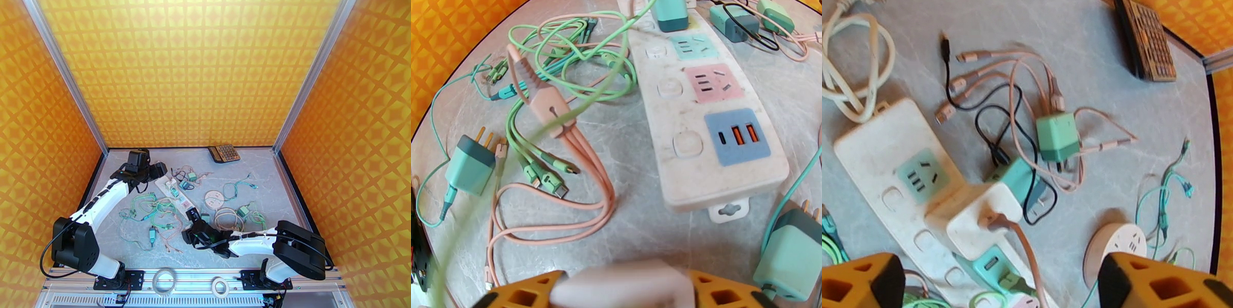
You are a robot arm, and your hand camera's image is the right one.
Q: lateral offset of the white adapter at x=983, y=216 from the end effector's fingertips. left: 10 mm
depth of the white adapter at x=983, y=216 198 mm
